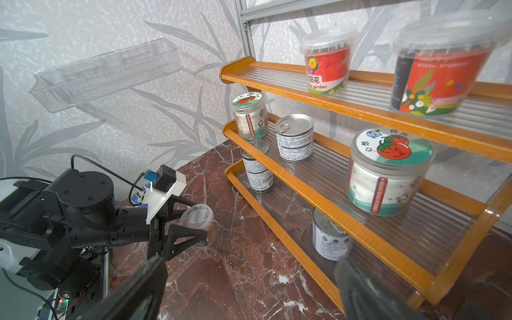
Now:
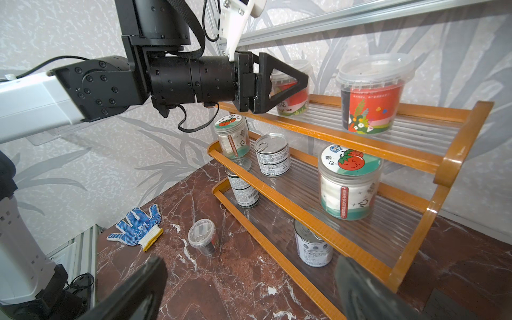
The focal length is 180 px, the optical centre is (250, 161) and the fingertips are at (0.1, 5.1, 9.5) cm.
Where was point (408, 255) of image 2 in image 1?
[457, 263]
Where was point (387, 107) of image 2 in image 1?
[462, 81]
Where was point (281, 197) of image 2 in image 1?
[301, 184]
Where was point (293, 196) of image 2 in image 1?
[315, 184]
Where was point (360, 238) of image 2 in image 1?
[392, 236]
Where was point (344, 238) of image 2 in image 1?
[375, 235]
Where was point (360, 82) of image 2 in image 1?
[432, 45]
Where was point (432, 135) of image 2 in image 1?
out of view
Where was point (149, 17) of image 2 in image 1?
out of view
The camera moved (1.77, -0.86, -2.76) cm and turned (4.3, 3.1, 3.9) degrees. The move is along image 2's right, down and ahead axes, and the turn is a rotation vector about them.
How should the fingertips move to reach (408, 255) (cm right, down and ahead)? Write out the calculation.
In image 1: (457, 263)
Lens distortion: small
With the camera's turn undone = (457, 263) rotated by (-4.3, -3.1, -3.9) degrees = (450, 261)
Disparity in x = 450 - 408 = 42 px
Pixels from centre = 450 - 250 = 200 px
Depth = (focal length * move right - pixels from centre * move ahead) / disparity = (180 * 1.77 - 200 * (-2.76)) / 42 = (318.6 - (-552)) / 42 = 870.6 / 42 = 20.7 cm
Right of the camera ~ 18.3 cm
Down from the camera ~ 10.2 cm
From the fingertips = (right, down, depth) - fingertips = (18.3, 10.2, 20.7) - (0.1, 5.1, 9.5) = (18.2, 5.1, 11.2) cm
Between the fingers? no
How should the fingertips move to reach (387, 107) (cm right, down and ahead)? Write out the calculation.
In image 1: (462, 81)
Lens distortion: small
With the camera's turn undone = (462, 81) rotated by (-4.3, -3.1, -3.9) degrees = (429, 88)
Disparity in x = 429 - 387 = 42 px
Pixels from centre = 429 - 250 = 179 px
Depth = (focal length * move right - pixels from centre * move ahead) / disparity = (180 * 1.77 - 179 * (-2.76)) / 42 = (318.6 - (-494.04)) / 42 = 812.64 / 42 = 19.3 cm
Right of the camera ~ 14.8 cm
Down from the camera ~ -5.4 cm
From the fingertips = (right, down, depth) - fingertips = (14.8, -5.4, 19.3) - (0.1, 5.1, 9.5) = (14.7, -10.5, 9.8) cm
Between the fingers? no
